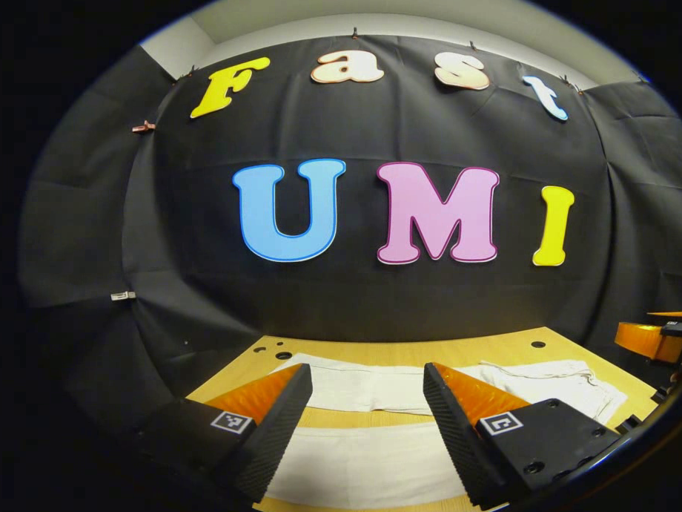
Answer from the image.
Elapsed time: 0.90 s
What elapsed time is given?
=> The elapsed time given is 0.90 s.
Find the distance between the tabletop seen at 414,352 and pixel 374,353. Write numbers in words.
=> Thirteen centimetres.
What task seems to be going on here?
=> The gripper may be about to handle the pale cloth on the table, but the exact task isn't clear.
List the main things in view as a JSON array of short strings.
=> ["gripper fingers", "square markers", "pale cloth", "wooden tabletop", "black fabric backdrop", "colourful letters", "clips", "orange and black equipment"]
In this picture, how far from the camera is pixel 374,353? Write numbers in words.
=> Sixty-seven centimetres.
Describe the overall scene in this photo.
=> A fisheye view shows a light wooden tabletop with pale cloth on it, in front of a black fabric backdrop carrying large colourful letters. Two dark gripper fingers with orange parts and small square markers reach in from the bottom of the view. Another orange and black piece of equipment is partly visible at the right edge.
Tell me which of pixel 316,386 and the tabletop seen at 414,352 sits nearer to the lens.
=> Pixel 316,386.
